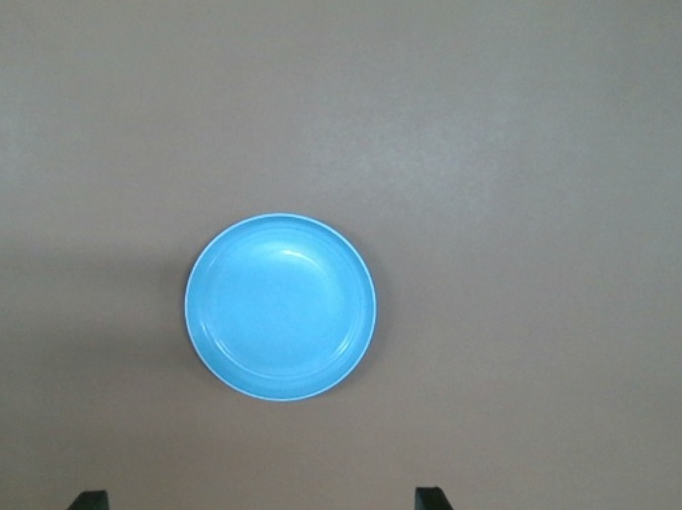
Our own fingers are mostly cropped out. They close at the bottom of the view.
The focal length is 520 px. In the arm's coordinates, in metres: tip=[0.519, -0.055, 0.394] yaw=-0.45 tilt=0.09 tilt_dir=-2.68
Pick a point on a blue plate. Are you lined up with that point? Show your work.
Blue plate: pixel (282, 291)
Going straight down, the gripper lands at: (304, 294)
Offset right in the image ≈ -0.023 m
Offset up in the image ≈ 0.004 m
Image right, in the arm's axes = (cos(yaw), sin(yaw)) = (cos(-0.45), sin(-0.45)) = (0.900, -0.435)
Image up, in the arm's axes = (-sin(yaw), cos(yaw)) = (0.435, 0.900)
Move = offset right × image right + offset up × image up = -0.023 × (0.900, -0.435) + 0.004 × (0.435, 0.900) = (-0.019, 0.014) m
Goal = tip + move = (0.519, -0.055) + (-0.019, 0.014) = (0.500, -0.041) m
Length of the move = √((-0.019)² + 0.014²) = 0.024 m
Lined up (within 0.02 m)? 0.024 ≥ 0.02, so no
